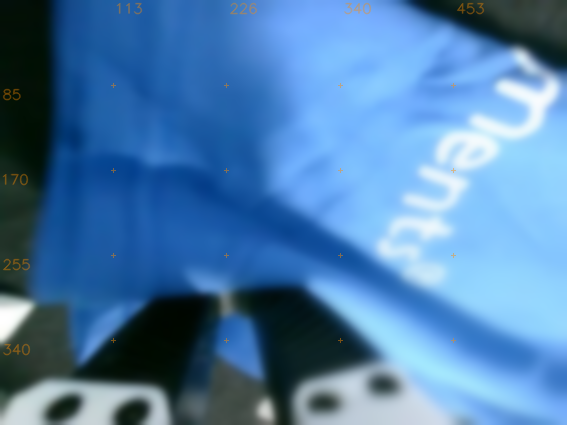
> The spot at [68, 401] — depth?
roughly 7.3 centimetres
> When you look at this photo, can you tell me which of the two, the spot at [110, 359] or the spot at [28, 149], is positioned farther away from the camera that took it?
the spot at [28, 149]
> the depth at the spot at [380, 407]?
roughly 7.3 centimetres
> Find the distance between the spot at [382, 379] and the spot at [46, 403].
roughly 6.2 centimetres
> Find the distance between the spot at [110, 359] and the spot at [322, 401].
roughly 4.4 centimetres
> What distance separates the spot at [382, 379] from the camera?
roughly 8.0 centimetres
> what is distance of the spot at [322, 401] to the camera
roughly 7.6 centimetres
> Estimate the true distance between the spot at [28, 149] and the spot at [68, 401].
roughly 7.4 centimetres
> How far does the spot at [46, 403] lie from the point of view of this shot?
roughly 7.0 centimetres
